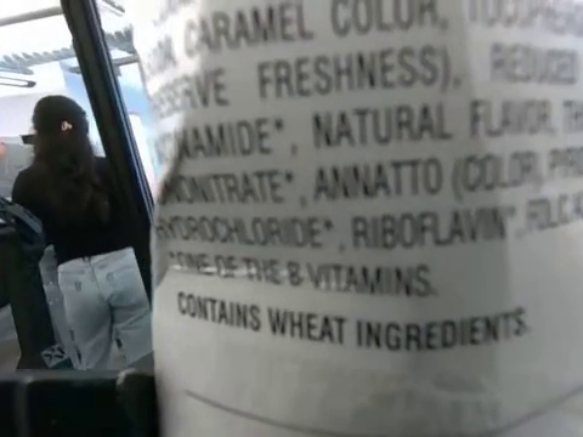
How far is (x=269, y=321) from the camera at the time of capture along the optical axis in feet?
0.18

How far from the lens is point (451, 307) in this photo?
50mm

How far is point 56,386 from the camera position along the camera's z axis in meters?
0.04

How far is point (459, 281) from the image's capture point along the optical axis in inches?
1.95

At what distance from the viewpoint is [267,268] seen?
0.180 ft

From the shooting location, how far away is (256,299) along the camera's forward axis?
5.5cm
